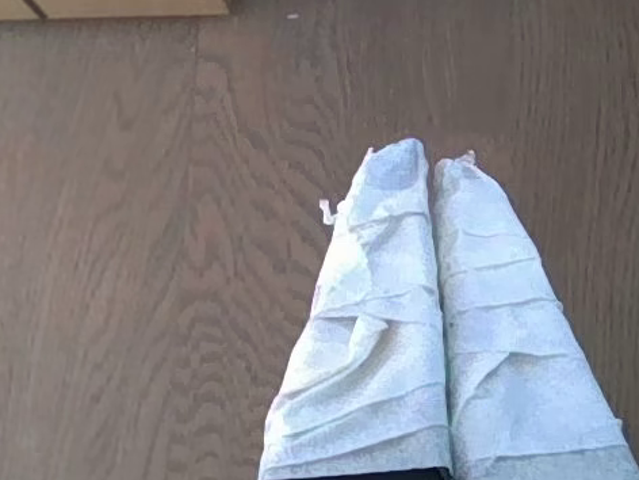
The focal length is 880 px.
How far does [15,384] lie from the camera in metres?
0.695

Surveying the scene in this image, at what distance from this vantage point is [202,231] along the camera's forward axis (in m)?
0.709

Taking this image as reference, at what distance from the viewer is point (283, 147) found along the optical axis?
28.29 inches

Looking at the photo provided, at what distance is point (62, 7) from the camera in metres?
0.707

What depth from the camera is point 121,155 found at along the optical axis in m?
0.726

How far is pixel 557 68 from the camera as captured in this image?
71.8 cm

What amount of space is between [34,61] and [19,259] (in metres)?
0.169

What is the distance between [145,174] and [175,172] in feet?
0.080

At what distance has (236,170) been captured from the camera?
0.717m

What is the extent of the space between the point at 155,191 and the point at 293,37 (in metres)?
0.172

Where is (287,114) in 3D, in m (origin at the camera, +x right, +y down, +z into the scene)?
(-0.026, -0.103, 0.724)

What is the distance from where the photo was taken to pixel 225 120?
2.382 feet

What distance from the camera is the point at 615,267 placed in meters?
0.685

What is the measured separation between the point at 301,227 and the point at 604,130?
25.7cm

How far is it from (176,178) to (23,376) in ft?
0.641

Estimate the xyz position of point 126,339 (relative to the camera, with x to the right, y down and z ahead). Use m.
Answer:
(-0.151, 0.078, 0.697)

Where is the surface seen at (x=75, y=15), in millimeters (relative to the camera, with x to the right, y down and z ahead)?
(-201, -184, 725)

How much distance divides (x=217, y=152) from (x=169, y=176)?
0.043 meters
